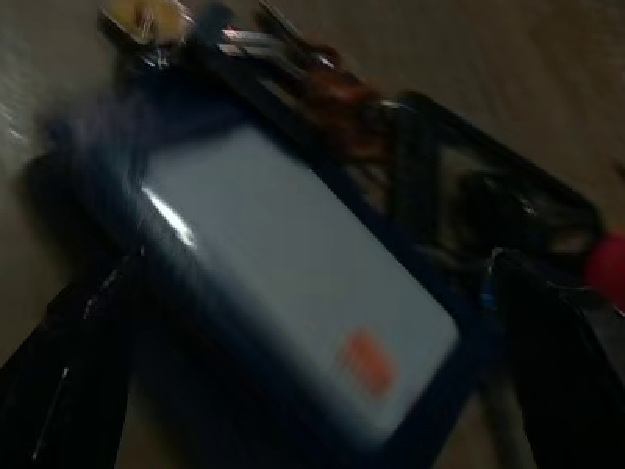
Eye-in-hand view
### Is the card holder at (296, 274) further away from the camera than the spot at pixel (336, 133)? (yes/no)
no

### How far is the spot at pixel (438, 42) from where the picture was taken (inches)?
about 9.9 inches

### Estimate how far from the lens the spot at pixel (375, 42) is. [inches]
about 9.0 inches

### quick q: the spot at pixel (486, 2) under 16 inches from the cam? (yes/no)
yes

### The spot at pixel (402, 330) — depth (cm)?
about 15.1 centimetres

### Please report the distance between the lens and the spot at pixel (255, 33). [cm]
about 18.7 centimetres

